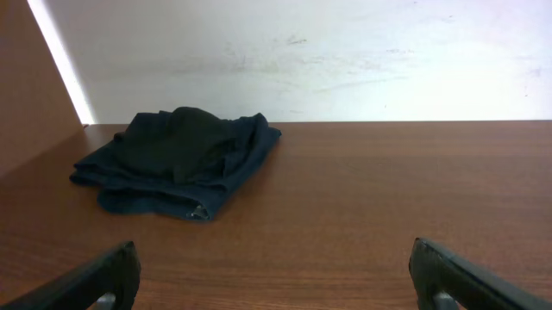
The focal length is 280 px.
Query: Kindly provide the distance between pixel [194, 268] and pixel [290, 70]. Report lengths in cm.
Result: approx 42.2 centimeters
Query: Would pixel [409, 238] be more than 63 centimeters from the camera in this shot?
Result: No
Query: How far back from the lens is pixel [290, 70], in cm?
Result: Roughly 57.5 centimeters from the viewpoint.
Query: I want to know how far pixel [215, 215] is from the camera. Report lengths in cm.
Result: About 36.9 centimeters.
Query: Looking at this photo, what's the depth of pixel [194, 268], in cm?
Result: Pixel [194, 268] sits about 29.9 centimeters away.
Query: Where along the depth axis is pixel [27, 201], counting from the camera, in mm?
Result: Around 422 millimeters.
